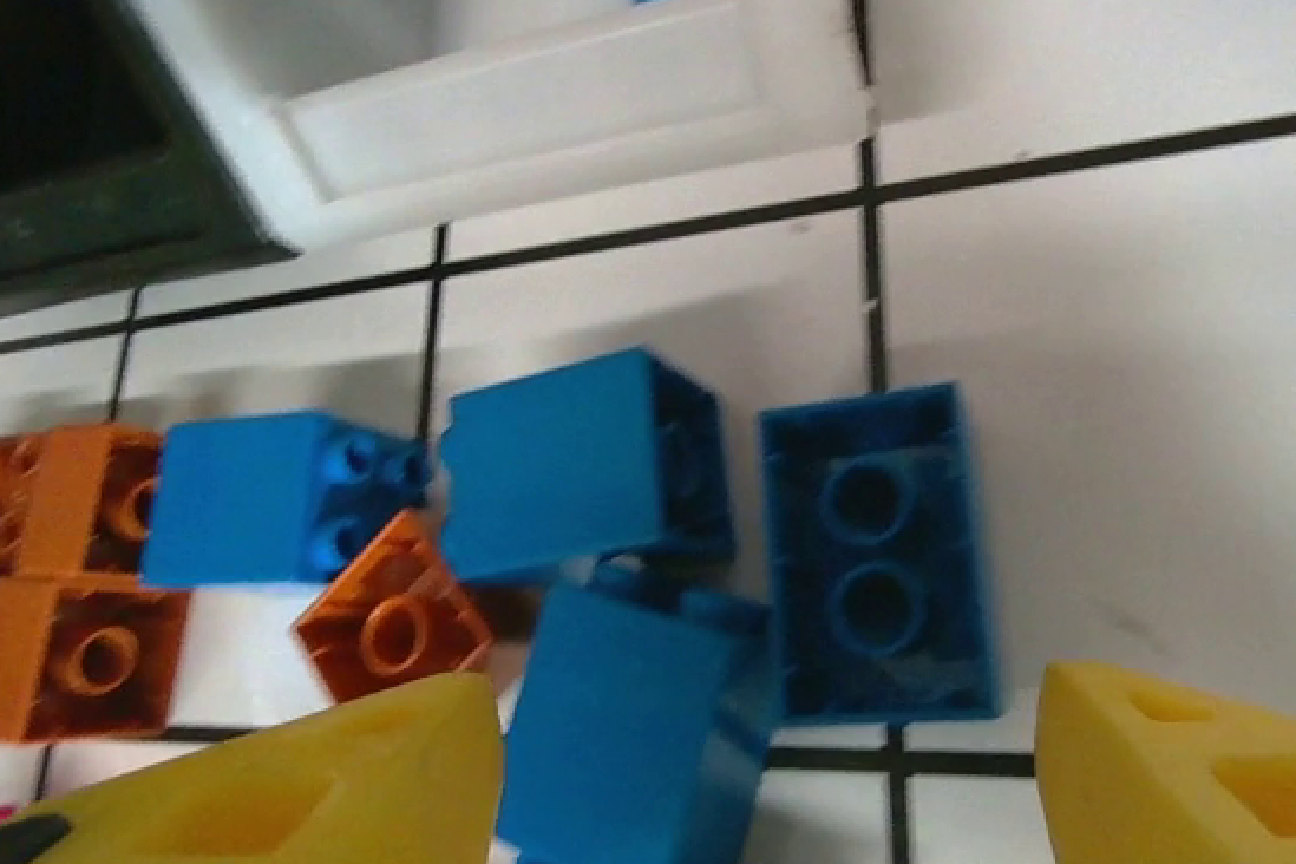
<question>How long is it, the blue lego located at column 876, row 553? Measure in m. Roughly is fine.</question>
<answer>Around 0.05 m, longest side.</answer>
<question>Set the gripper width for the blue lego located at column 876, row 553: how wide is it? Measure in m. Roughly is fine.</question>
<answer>About 0.03 m, judging by the image.</answer>
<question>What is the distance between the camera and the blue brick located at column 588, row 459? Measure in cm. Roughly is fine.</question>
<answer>The camera is 15 cm from the blue brick located at column 588, row 459.</answer>
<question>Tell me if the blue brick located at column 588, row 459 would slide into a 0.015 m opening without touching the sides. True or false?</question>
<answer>False.</answer>
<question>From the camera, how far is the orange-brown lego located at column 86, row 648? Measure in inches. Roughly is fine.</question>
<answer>That's 8 in.</answer>
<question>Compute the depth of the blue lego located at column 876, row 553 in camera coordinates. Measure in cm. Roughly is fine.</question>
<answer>14 cm from the camera.</answer>
